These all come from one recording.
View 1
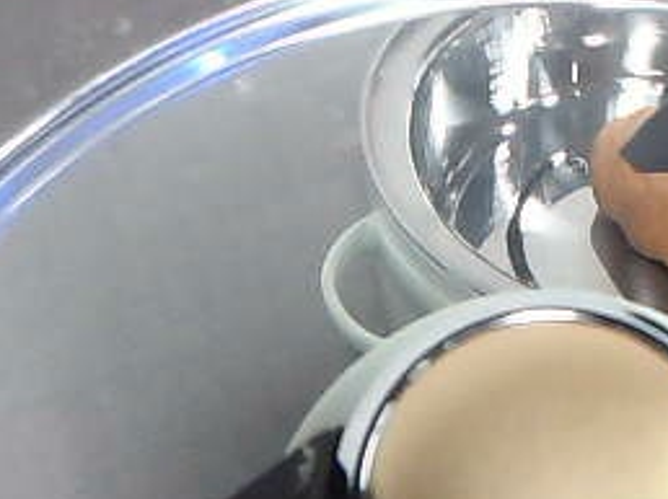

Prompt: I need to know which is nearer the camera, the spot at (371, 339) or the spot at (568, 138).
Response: spot at (371, 339)

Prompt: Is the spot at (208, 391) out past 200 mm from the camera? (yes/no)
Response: yes

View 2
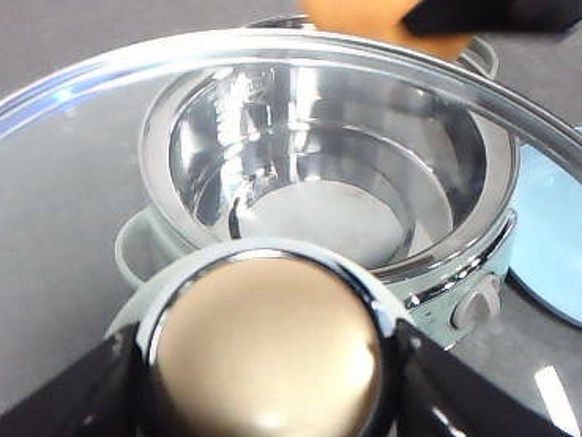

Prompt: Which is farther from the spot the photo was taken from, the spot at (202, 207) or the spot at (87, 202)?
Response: spot at (87, 202)

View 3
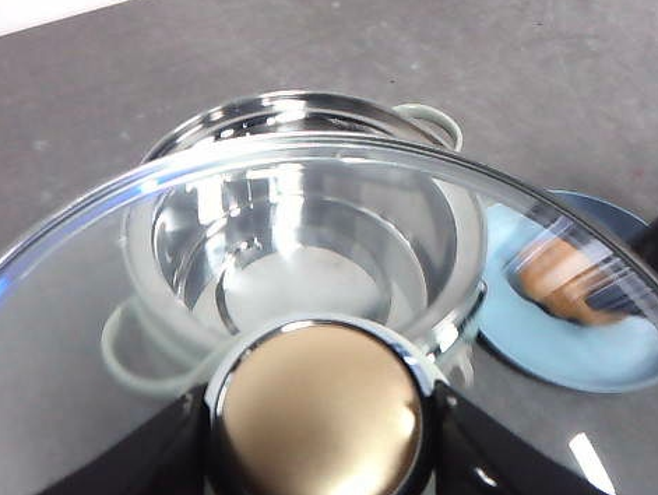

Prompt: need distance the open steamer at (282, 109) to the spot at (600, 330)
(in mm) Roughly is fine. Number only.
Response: 310

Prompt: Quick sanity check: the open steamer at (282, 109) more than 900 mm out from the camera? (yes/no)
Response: no

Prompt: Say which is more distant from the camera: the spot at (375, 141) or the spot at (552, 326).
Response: spot at (552, 326)

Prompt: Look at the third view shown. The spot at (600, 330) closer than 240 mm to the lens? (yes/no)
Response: no

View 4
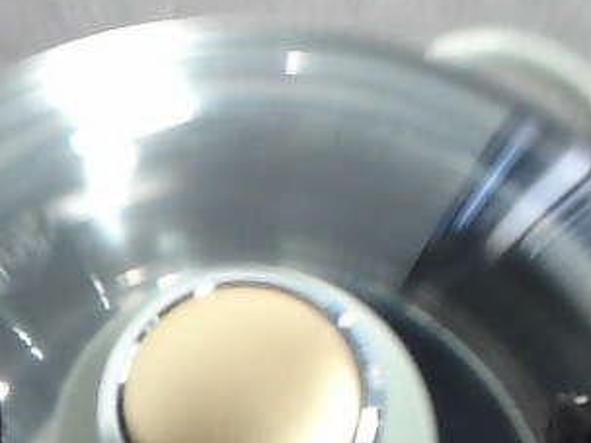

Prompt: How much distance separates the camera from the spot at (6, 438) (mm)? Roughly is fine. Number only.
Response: 256

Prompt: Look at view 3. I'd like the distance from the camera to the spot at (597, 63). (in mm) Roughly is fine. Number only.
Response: 759

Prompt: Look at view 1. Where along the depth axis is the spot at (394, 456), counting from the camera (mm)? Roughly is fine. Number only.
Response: 113

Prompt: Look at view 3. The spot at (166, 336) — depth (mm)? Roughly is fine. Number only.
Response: 377

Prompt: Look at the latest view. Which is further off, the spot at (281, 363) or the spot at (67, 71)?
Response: spot at (67, 71)

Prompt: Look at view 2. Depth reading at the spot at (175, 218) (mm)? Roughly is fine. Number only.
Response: 405

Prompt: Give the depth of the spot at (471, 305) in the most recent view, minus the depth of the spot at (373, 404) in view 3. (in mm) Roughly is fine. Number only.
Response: 152

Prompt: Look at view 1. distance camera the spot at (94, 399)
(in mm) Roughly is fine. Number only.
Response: 557

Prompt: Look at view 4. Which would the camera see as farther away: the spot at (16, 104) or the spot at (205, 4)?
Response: spot at (205, 4)

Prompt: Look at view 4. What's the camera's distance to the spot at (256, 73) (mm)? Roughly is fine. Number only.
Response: 243

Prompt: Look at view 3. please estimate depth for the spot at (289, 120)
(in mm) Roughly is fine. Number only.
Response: 491

